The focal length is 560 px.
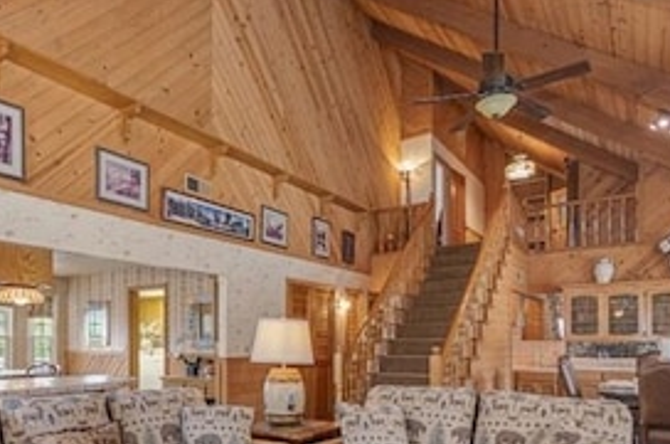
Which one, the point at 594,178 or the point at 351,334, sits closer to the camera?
the point at 351,334

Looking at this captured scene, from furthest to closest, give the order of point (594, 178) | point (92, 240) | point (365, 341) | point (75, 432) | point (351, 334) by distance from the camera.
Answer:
1. point (594, 178)
2. point (351, 334)
3. point (365, 341)
4. point (92, 240)
5. point (75, 432)

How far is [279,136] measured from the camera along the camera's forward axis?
716 centimetres

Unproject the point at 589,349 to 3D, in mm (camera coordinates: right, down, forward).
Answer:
(3686, 1969, 8545)

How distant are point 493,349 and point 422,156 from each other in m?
4.00

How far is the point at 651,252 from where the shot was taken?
849cm

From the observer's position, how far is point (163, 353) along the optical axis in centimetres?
750

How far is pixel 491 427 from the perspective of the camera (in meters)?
3.19

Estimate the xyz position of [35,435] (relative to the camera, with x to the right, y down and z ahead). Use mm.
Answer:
(-1458, 1027, 2401)

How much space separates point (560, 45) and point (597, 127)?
167 cm

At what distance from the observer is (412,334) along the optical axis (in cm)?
770

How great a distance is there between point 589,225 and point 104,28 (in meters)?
7.35

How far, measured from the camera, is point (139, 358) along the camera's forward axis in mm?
7529

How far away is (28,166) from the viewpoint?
4.09m

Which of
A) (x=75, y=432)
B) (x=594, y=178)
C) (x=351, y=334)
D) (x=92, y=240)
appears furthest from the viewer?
(x=594, y=178)

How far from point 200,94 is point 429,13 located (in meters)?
2.99

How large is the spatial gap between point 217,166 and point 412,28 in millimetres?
4609

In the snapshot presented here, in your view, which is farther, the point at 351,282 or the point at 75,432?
the point at 351,282

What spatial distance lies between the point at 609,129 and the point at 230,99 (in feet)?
14.2

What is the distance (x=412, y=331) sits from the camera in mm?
7735

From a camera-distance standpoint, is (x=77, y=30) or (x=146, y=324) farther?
(x=146, y=324)

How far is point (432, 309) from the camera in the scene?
8.03m

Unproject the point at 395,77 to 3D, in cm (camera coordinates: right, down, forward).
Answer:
(92, -233, 1061)
